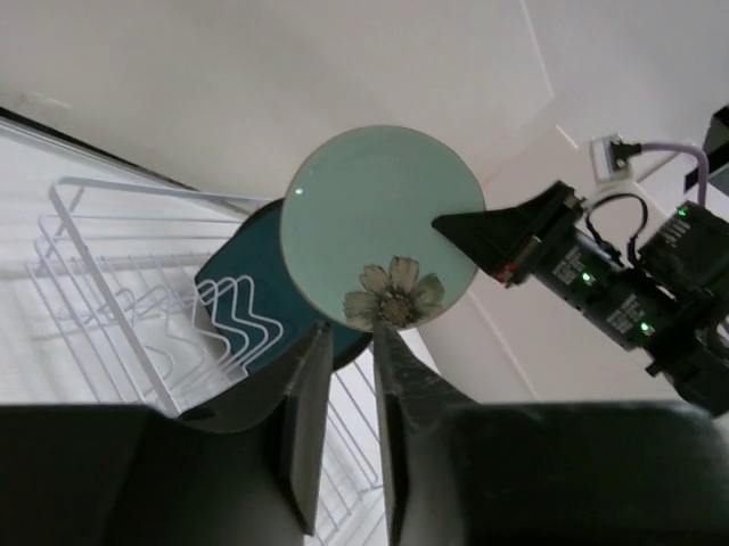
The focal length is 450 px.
<question>From this vantage point, how far off is pixel <620, 116>? Use cm.</question>
<answer>Looks like 114.1 cm.</answer>
<question>pixel <228, 16> vs pixel <49, 334>, which is further away</question>
<answer>I'd go with pixel <228, 16>.</answer>
<question>Need depth of pixel <414, 394> from the camera. Use cm.</question>
<answer>8.4 cm or so.</answer>
<question>farther from camera: pixel <128, 272> than pixel <216, 223>? Yes or no?</question>
<answer>no</answer>
<question>So how far away from us is pixel <390, 43> in this picture? Use cm.</question>
<answer>It's roughly 65.0 cm from the lens.</answer>
<question>Tell me the distance between pixel <49, 334> and pixel <390, 43>. Use cm.</question>
<answer>56.8 cm or so.</answer>
